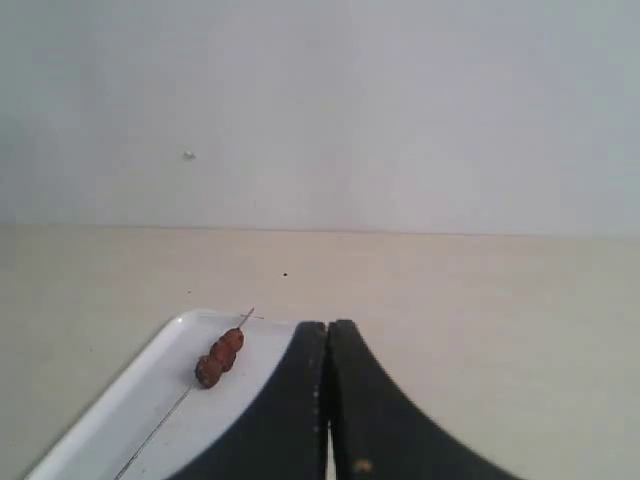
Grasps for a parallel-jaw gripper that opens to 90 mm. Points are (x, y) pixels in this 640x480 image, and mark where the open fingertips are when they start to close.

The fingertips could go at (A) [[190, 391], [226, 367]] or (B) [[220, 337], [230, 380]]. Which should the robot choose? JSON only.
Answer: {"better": "B", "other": "finger_hits_object"}

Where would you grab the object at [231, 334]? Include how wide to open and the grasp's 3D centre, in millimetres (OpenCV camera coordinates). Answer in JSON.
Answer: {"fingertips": [[200, 351], [251, 367]], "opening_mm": 66, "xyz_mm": [-95, 140, 502]}

